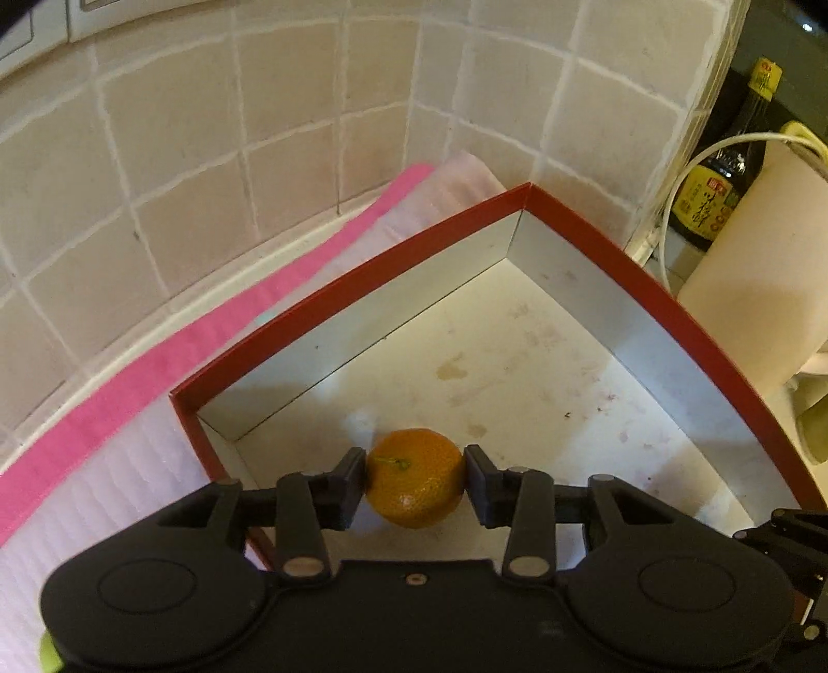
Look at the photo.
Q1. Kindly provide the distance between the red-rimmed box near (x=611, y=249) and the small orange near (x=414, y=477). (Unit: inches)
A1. 6.4

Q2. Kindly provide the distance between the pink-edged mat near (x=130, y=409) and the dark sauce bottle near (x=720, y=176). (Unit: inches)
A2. 22.7

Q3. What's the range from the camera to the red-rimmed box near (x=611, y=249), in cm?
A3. 18.9

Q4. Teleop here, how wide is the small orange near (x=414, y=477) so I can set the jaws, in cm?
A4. 3.4

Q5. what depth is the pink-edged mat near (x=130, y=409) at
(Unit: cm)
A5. 17.6

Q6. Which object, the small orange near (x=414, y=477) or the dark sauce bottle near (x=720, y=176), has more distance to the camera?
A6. dark sauce bottle

